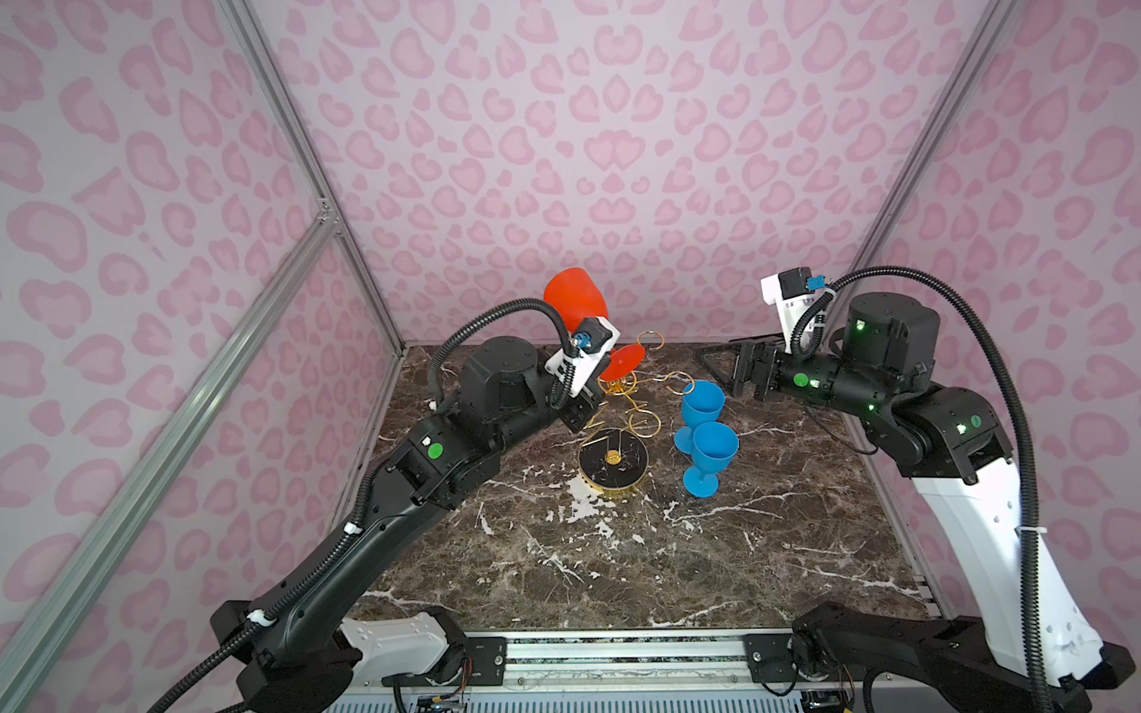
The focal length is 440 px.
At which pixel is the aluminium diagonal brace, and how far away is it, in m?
(151, 463), 0.552 m
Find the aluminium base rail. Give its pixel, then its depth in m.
(570, 664), 0.757 m
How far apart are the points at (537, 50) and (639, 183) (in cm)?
30.4
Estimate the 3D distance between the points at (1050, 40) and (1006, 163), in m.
0.162
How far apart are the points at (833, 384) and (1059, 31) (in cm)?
68.6
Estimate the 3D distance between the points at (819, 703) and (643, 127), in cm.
106.5
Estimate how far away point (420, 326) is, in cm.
122.7
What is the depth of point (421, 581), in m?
0.836
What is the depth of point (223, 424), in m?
0.695
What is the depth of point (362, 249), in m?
1.037
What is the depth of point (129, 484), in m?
0.534
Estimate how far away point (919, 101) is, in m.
0.815
